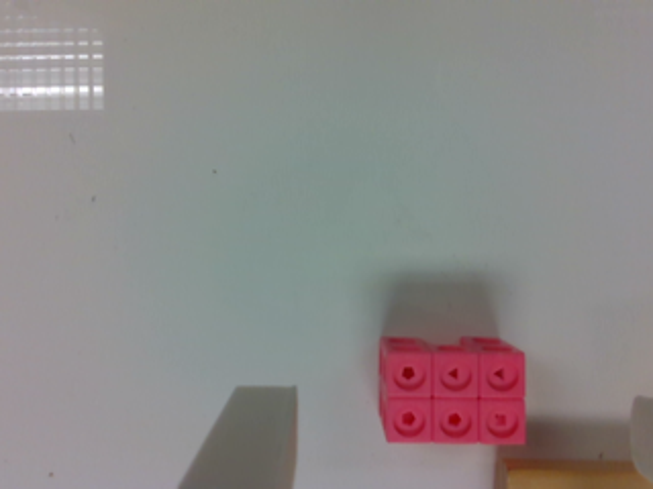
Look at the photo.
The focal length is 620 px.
Determine the physical width of the pink block seen at <503, 416>. Reply in plain English. Answer: That'd be about 0.019m.
Looking at this photo, what's the depth of the pink block seen at <503, 416>? Reply in plain English. Answer: About 0.272m.
